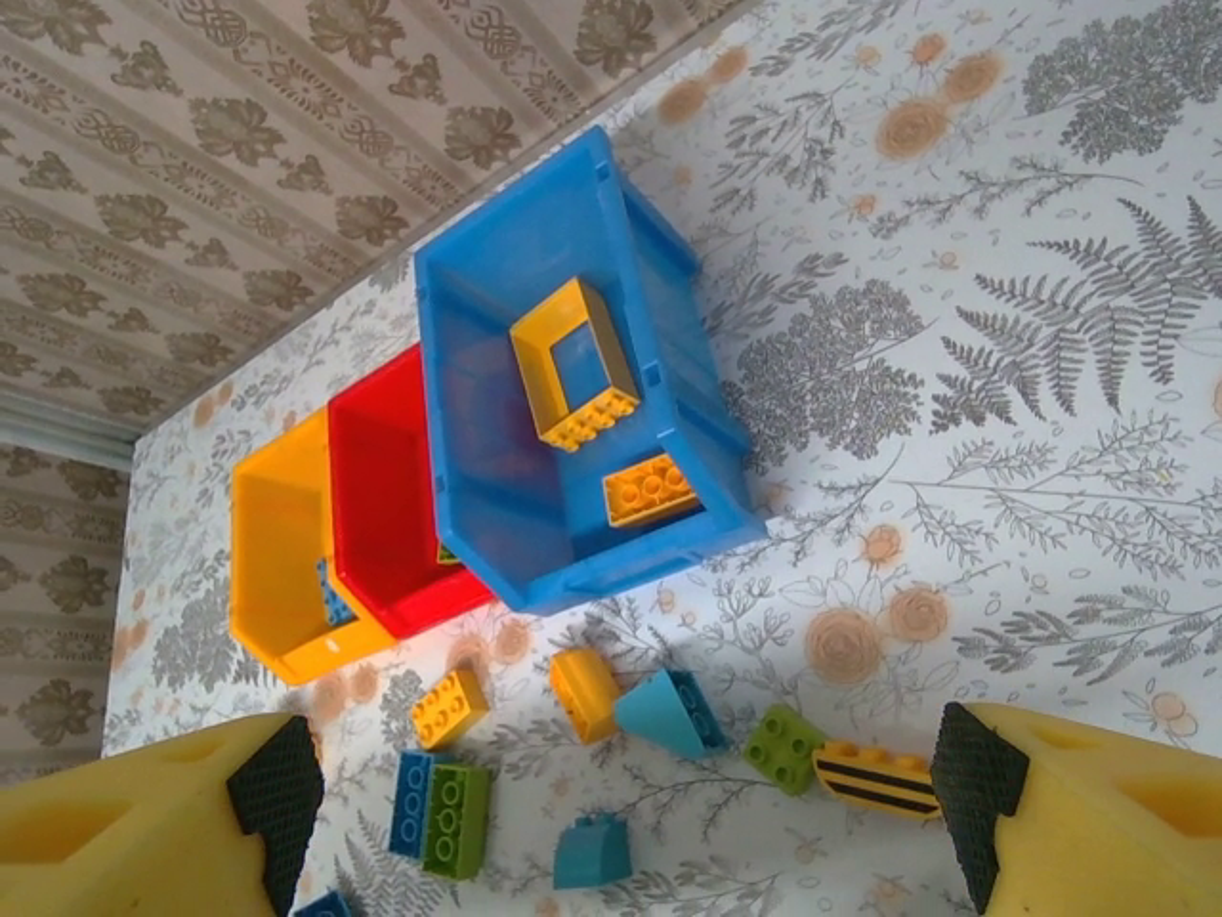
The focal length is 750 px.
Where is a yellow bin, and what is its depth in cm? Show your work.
Pixel: (281, 486)
Opposite edges: (258, 453), (324, 674)
Size in the image = √((324 − 258)² + (674 − 453)²) = 231 px
Real size ≈ 18.3 cm
Depth = focal length × real size ÷ size in the image = 750 × 18.3 ÷ 231 = 59.4 cm
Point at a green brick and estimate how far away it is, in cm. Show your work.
Pixel: (783, 744)
Opposite edges: (757, 726), (813, 769)
Size in the image = √((813 − 757)² + (769 − 726)²) = 71 px
Real size ≈ 3.3 cm
Depth = focal length × real size ÷ size in the image = 750 × 3.3 ÷ 71 = 34.9 cm
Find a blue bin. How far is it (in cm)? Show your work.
Pixel: (520, 501)
Opposite edges: (508, 187), (623, 589)
Size in the image = √((623 − 508)² + (589 − 187)²) = 418 px
Real size ≈ 25.0 cm
Depth = focal length × real size ÷ size in the image = 750 × 25.0 ÷ 418 = 44.9 cm
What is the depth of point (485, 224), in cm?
46.7
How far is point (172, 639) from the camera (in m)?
0.732
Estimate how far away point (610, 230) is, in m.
0.398
